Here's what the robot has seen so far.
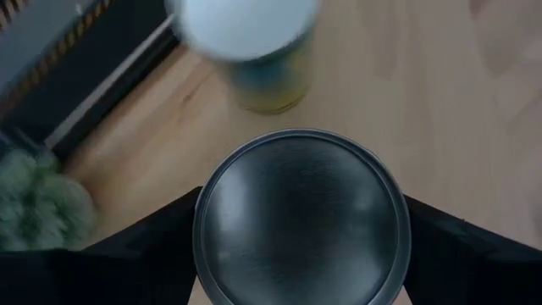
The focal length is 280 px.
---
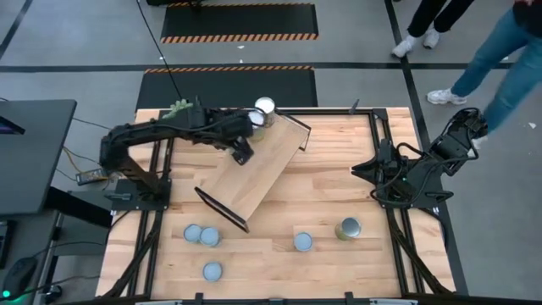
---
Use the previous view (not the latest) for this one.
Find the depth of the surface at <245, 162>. 8.7 centimeters.
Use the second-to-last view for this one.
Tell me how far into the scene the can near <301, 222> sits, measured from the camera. 8.4 centimeters.
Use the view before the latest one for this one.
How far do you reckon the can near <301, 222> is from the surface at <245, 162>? 2.5 centimeters.
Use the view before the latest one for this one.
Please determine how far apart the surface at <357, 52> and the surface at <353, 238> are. 16.7 centimeters.
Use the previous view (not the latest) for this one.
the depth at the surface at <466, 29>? 20.4 centimeters.
